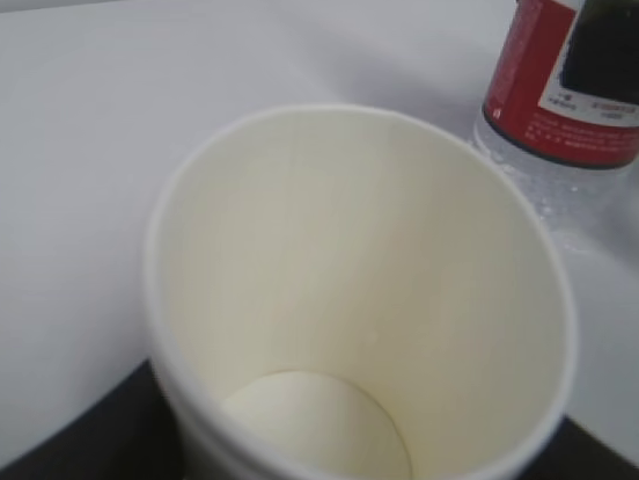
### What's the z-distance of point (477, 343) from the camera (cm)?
~10.8 centimetres

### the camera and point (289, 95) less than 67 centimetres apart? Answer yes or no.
yes

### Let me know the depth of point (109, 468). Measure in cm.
~7.4 centimetres

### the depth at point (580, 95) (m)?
~0.194 metres

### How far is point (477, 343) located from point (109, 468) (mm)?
~66 millimetres

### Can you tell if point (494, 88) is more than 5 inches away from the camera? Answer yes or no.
yes

